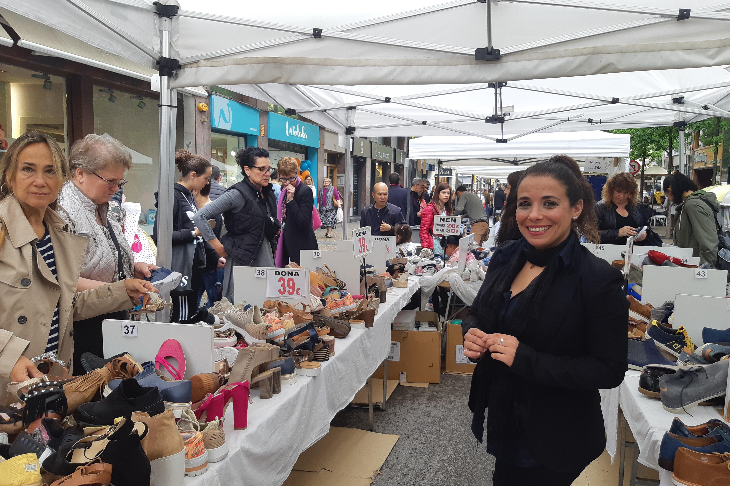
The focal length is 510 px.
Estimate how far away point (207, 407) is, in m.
1.695
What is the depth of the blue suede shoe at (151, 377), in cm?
165.0
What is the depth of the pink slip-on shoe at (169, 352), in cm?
189.2
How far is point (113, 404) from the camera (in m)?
1.495
